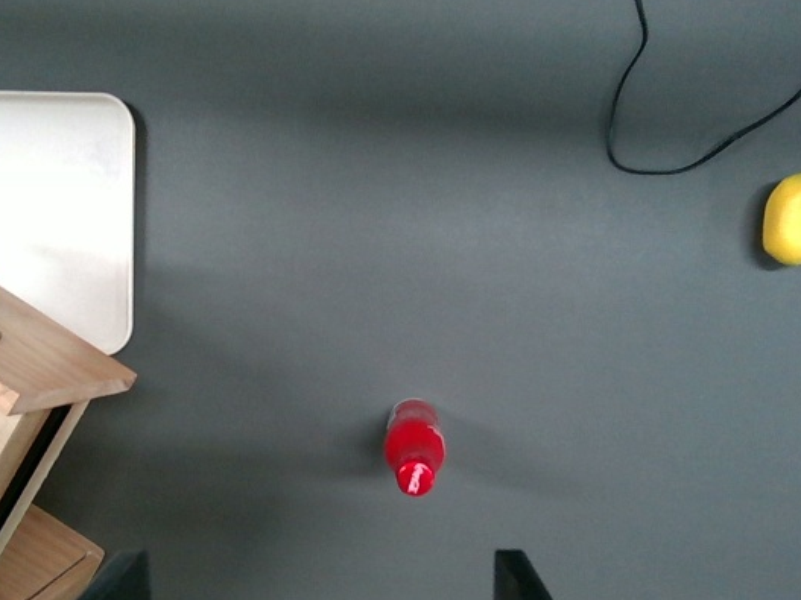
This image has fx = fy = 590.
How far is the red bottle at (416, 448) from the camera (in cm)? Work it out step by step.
Physical size ≈ 4.9 cm
Edges: (385, 448), (444, 448)
Size in the image = 444 - 385 = 59 px
Depth = focal length * physical size / size in the image = 590 * 4.9 / 59 = 49.0 cm
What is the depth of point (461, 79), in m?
0.568
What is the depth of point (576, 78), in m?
0.559
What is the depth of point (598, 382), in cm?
59.1
